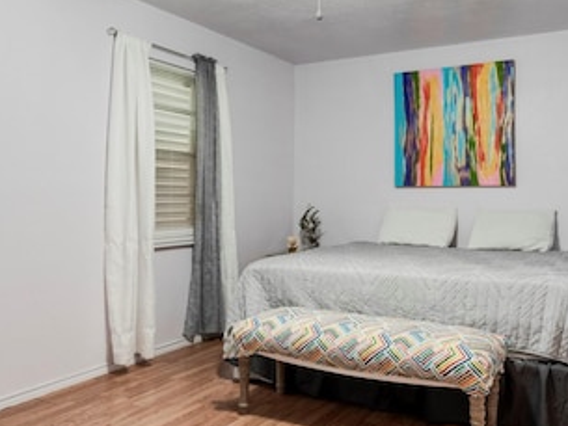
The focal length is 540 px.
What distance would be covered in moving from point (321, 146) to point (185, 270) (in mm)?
1884

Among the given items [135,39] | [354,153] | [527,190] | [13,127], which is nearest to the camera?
[13,127]

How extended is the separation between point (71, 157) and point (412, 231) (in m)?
2.64

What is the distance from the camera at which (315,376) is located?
3025mm

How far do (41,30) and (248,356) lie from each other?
82.9 inches

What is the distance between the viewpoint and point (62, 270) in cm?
321

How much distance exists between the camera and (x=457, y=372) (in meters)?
2.19

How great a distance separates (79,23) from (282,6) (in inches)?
50.6

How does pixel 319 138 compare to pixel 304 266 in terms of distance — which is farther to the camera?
pixel 319 138

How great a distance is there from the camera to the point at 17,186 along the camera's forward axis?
9.68 feet

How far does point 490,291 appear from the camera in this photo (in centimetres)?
258

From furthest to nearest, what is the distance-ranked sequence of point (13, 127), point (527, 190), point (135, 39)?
point (527, 190)
point (135, 39)
point (13, 127)

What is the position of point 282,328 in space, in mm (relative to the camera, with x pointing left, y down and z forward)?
(4, 554, 2649)

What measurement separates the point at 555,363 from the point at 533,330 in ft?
0.54

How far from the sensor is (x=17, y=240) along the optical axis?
296 centimetres

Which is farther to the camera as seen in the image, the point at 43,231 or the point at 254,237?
the point at 254,237

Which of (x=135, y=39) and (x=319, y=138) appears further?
(x=319, y=138)

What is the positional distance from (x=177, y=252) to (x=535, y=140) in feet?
9.42

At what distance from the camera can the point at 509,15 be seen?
12.2ft

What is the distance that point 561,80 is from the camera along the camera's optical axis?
13.3 ft

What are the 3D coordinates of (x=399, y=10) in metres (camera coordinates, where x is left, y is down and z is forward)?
(-0.79, -1.39, 3.64)

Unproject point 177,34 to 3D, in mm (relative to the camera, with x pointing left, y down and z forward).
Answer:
(760, -1297, 3935)

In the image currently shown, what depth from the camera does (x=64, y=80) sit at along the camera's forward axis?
3180 mm
